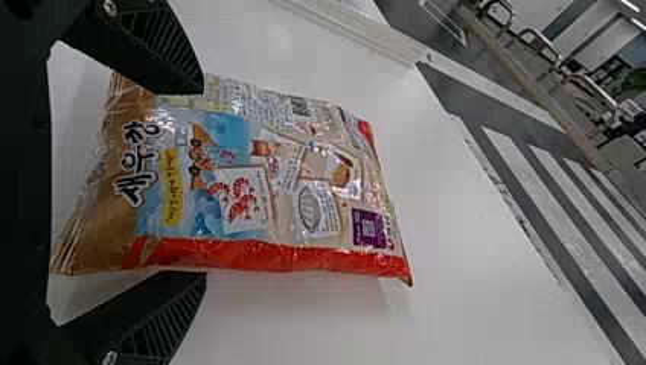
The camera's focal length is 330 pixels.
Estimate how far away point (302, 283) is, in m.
0.227
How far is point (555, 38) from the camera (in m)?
10.661
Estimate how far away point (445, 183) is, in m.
0.428
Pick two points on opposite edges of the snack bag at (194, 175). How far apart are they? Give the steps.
True size ~ 18.6 cm
Endpoints: (91, 172), (381, 181)
Size in the image = sqrt((381 - 91)**2 + (181 - 172)**2) = 290 px
